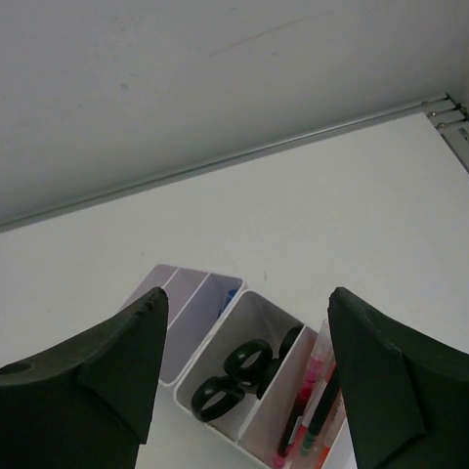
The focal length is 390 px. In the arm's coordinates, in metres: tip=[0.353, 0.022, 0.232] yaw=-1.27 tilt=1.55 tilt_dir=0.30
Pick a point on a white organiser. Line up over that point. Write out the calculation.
White organiser: pixel (255, 427)
Going straight down, the gripper lands at: (313, 417)
Error right in the picture ≈ -0.036 m
Error up in the picture ≈ -0.010 m
Picture right, in the arm's axes = (cos(yaw), sin(yaw)) = (cos(-1.27), sin(-1.27)) = (0.296, -0.955)
Picture up, in the arm's axes = (-sin(yaw), cos(yaw)) = (0.955, 0.296)
Move = error right · picture right + error up · picture up = -0.036 · (0.296, -0.955) + (-0.010) · (0.955, 0.296) = (-0.020, 0.031) m
Goal = tip + move = (0.353, 0.022) + (-0.020, 0.031) = (0.333, 0.053) m
Distance to move = √((-0.020)² + 0.031²) = 0.037 m
Lined up before the move (within 0.02 m)? 0.037 ≥ 0.02, so no
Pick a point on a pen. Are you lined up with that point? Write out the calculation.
Pen: pixel (322, 349)
Going straight down, the gripper lands at: (313, 417)
Error right in the picture ≈ 0.016 m
Error up in the picture ≈ 0.037 m
Picture right, in the arm's axes = (cos(yaw), sin(yaw)) = (cos(-1.27), sin(-1.27)) = (0.296, -0.955)
Picture up, in the arm's axes = (-sin(yaw), cos(yaw)) = (0.955, 0.296)
Move = error right · picture right + error up · picture up = 0.016 · (0.296, -0.955) + 0.037 · (0.955, 0.296) = (0.040, -0.004) m
Goal = tip + move = (0.353, 0.022) + (0.040, -0.004) = (0.393, 0.018) m
Distance to move = √(0.040² + (-0.004)²) = 0.040 m
Lined up (within 0.02 m)? 0.040 ≥ 0.02, so no
